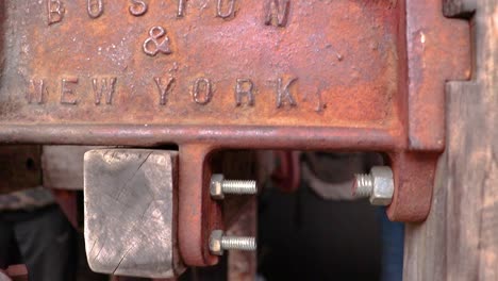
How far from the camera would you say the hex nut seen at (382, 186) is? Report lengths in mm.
Around 607 mm.
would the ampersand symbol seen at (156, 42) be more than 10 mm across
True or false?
True.
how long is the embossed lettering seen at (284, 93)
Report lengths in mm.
Around 23 mm.
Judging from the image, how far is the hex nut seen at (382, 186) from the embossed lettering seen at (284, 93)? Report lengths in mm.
Around 113 mm.
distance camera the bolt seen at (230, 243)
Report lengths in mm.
Around 629 mm.
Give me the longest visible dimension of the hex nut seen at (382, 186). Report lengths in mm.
Around 31 mm.
